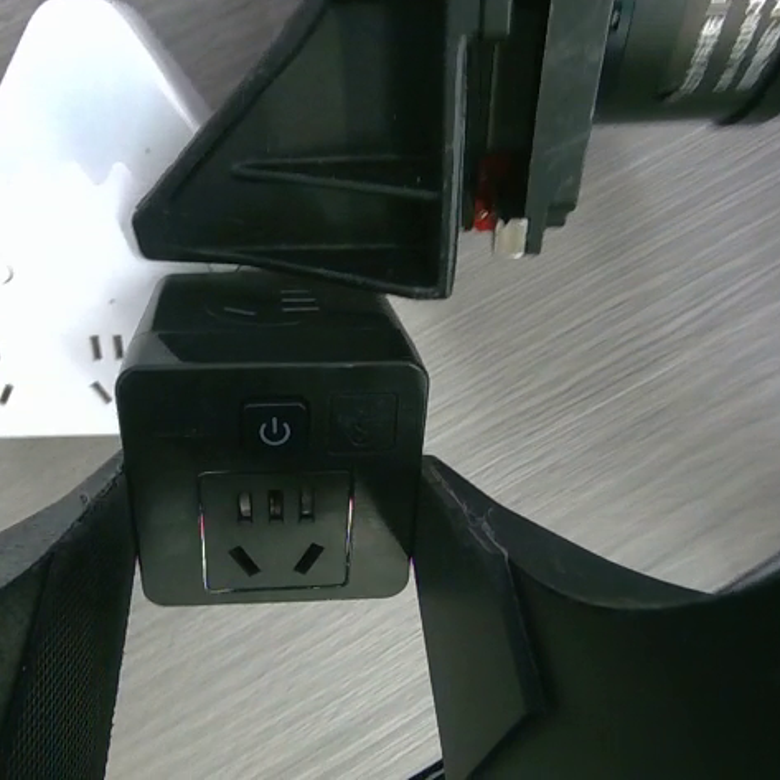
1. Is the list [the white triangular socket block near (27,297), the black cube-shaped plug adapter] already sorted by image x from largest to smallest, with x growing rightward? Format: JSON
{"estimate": "no"}
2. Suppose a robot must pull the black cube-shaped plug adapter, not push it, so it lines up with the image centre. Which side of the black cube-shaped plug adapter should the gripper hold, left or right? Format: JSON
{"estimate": "right"}
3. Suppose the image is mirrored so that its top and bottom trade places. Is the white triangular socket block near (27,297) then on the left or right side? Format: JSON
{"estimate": "left"}
